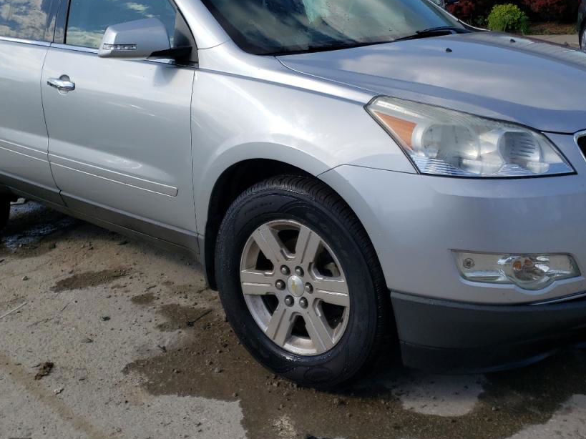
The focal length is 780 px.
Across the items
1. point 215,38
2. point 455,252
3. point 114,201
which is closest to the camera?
point 455,252

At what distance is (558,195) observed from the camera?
2465 millimetres

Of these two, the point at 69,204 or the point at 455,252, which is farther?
the point at 69,204

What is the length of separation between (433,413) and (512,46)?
1.66 meters

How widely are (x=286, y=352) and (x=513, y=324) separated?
93 cm

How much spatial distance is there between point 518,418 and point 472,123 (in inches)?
42.5

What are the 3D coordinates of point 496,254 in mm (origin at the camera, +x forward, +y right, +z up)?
(2476, 651, -113)

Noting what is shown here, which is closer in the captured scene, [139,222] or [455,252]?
[455,252]

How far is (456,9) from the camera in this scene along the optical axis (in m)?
18.1

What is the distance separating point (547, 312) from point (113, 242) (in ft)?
10.5

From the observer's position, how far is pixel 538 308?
8.27 ft

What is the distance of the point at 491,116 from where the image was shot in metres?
2.55

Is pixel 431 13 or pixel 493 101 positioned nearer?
pixel 493 101

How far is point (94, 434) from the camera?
2.89m

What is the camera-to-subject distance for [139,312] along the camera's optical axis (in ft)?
12.9

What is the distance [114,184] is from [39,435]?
4.10 ft

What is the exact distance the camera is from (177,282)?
4286 mm

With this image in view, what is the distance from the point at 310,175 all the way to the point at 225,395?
37.1 inches

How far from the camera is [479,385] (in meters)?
3.05

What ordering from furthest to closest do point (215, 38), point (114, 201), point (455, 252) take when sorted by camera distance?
point (114, 201) → point (215, 38) → point (455, 252)

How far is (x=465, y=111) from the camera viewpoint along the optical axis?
2573mm

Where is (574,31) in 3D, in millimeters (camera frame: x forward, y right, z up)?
(16143, 5982, 3995)

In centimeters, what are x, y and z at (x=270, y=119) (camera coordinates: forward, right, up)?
(289, -8, 37)
